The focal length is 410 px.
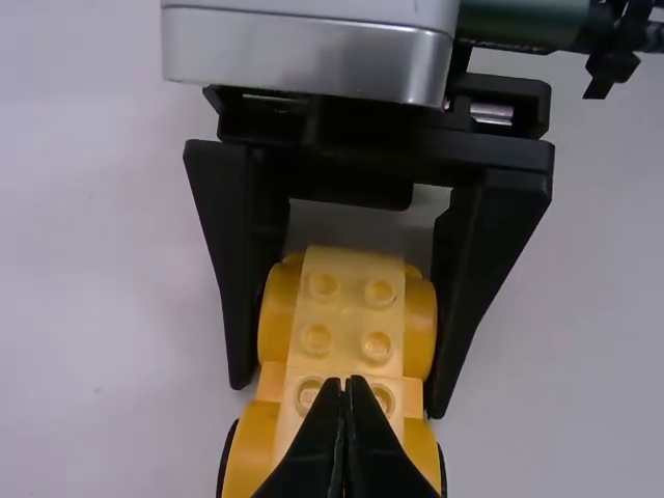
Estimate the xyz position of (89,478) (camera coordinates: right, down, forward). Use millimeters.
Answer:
(-79, 71, 127)

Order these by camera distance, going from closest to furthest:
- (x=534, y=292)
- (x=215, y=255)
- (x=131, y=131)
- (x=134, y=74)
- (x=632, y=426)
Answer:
(x=215, y=255)
(x=632, y=426)
(x=534, y=292)
(x=131, y=131)
(x=134, y=74)

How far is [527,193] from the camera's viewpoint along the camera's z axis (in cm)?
10.1

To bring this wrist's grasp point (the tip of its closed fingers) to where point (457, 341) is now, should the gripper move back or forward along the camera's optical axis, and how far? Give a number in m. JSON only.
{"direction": "forward", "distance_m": 0.026}

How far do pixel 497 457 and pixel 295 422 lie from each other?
0.08 meters

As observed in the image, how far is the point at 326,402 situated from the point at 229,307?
5.6 cm

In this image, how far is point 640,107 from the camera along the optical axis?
9.36 inches

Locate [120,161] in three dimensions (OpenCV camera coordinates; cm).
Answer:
(-10.7, -4.4, 19.5)

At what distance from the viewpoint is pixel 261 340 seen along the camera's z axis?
0.12 meters

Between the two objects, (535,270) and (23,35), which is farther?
(23,35)

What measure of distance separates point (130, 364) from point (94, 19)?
233 mm

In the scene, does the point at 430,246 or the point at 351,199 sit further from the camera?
the point at 430,246

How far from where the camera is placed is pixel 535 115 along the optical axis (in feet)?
0.36

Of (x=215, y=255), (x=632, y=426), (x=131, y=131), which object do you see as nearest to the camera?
(x=215, y=255)

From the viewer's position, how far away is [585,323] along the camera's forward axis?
16.4cm

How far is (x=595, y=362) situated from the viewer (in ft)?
0.51

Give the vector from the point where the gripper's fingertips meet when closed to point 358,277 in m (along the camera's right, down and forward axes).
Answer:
(0.005, -0.027, 0.030)

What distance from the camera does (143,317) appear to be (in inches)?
6.09

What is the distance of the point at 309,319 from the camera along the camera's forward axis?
0.12m

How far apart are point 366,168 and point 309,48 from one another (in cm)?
5.3

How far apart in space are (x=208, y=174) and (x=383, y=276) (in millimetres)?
59

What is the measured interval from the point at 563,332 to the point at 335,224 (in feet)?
0.34

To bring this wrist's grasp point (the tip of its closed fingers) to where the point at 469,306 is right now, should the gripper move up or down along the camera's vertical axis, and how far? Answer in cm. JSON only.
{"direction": "up", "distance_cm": 1.9}

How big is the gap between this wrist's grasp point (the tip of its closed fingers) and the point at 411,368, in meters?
0.03

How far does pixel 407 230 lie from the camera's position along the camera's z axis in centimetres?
18.3

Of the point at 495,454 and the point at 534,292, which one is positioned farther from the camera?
the point at 534,292

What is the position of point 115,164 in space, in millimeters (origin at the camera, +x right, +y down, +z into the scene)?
(-109, -43, 194)
